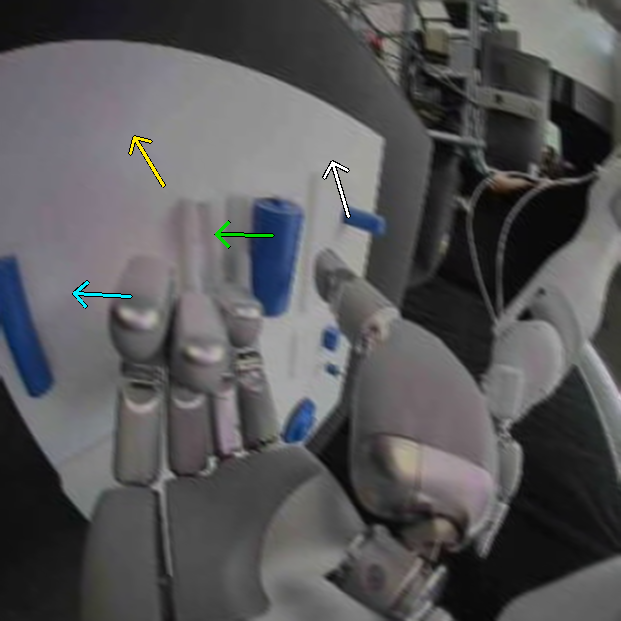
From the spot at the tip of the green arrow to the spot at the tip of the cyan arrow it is 81 millimeters.
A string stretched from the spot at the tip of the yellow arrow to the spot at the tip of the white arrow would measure 162 millimeters.
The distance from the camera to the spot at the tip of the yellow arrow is 74 millimeters.
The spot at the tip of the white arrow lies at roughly 196 millimeters from the camera.
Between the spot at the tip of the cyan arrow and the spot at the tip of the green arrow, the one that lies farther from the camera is the spot at the tip of the green arrow.
